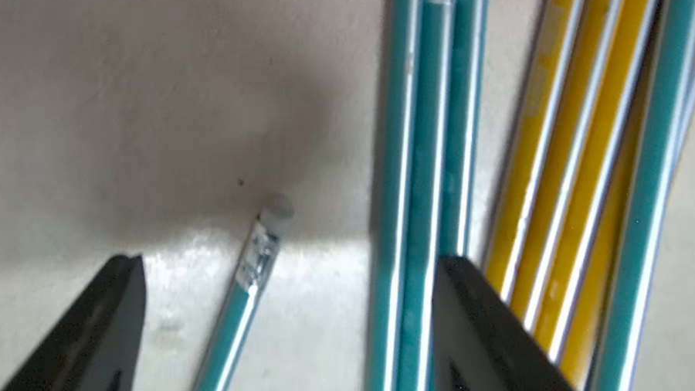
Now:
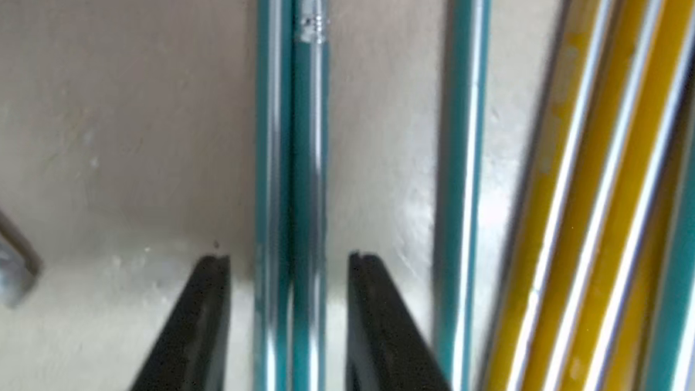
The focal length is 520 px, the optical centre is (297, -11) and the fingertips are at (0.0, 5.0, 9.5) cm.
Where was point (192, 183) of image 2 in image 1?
[221, 124]
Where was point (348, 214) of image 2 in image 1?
[360, 155]
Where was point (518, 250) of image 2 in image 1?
[509, 184]
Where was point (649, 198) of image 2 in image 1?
[618, 137]
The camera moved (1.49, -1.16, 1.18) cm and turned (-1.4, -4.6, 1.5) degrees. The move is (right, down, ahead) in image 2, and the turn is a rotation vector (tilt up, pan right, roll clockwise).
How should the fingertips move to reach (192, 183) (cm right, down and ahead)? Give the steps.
Match in image 1: (221, 124)
Lens distortion: small
With the camera's turn undone = (221, 124) rotated by (1.4, 4.6, -1.5) degrees = (267, 111)
Shift in x = 267 - 192 = 75 px
Pixels from centre = 267 - 297 = -30 px
Depth = (focal length × move right - pixels from centre × move ahead) / shift = (520 × 1.49 - (-30) × 1.18) / 75 = (774.8 - (-35.4)) / 75 = 810.2 / 75 = 10.8 cm
Right of the camera ≈ -2.2 cm
Down from the camera ≈ 3.8 cm
From the fingertips = (right, down, depth) - fingertips = (-2.2, 3.8, 10.8) - (0.0, 5.0, 9.5) = (-2.2, -1.2, 1.3) cm
Would the fingertips close on that exact spot? no
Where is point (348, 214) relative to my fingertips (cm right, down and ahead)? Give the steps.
Match in image 1: (360, 155)
Lens distortion: small
With the camera's turn undone = (360, 155) rotated by (1.4, 4.6, -1.5) degrees = (406, 141)
Shift in y = 141 - 214 = -73 px
Pixels from centre = 141 - (-11) = 152 px
Depth = (focal length × move down - pixels from centre × move ahead) / shift = (520 × (-1.16) - 152 × 1.18) / (-73) = (-603.2 - 179.36) / (-73) = -782.56 / (-73) = 10.7 cm
Right of the camera ≈ 1.1 cm
Down from the camera ≈ 4.3 cm
From the fingertips = (right, down, depth) - fingertips = (1.1, 4.3, 10.7) - (0.0, 5.0, 9.5) = (1.1, -0.7, 1.2) cm
Would the fingertips close on that exact spot? maybe
